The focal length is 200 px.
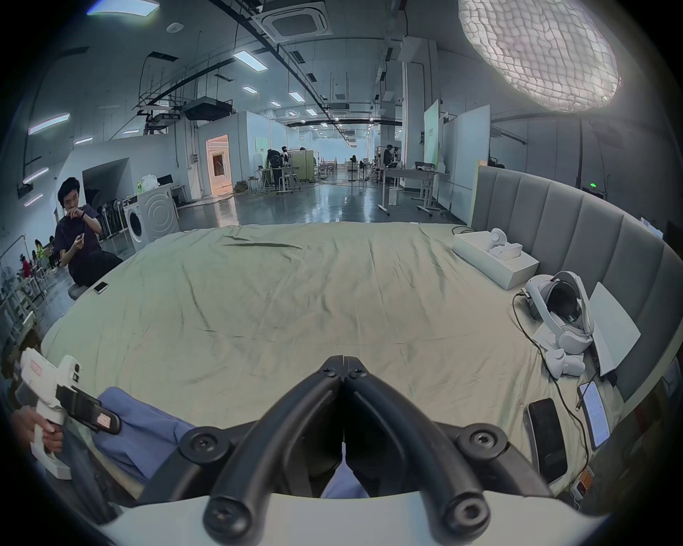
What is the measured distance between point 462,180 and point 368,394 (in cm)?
349.9

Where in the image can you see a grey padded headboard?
[576, 235]

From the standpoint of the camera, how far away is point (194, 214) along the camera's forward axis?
4054mm

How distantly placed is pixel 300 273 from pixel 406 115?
19.866 feet

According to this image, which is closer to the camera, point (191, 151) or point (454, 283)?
point (454, 283)

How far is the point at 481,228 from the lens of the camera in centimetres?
85.9

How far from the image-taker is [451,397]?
0.24 metres

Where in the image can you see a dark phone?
[546,438]

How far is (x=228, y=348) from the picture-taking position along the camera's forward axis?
0.33 meters

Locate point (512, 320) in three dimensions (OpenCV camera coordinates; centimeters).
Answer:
(41.4, 11.5, 36.8)

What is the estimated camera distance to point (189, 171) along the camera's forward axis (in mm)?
5175

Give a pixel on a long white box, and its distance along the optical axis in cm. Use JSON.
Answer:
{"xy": [494, 265], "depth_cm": 51.0}

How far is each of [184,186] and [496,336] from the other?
8.27m

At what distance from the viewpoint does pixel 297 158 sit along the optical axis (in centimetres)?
583.5

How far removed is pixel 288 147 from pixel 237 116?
2.25m

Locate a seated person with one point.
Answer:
(79, 245)

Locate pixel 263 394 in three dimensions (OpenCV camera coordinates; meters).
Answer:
(-0.119, 0.185, 0.260)

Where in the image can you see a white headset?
[557, 314]

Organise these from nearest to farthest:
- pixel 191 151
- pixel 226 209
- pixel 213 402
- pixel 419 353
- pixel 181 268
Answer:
1. pixel 213 402
2. pixel 419 353
3. pixel 181 268
4. pixel 226 209
5. pixel 191 151

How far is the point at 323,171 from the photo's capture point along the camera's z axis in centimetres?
613.2

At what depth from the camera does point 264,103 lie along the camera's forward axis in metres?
5.30

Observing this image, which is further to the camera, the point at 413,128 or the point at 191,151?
the point at 191,151
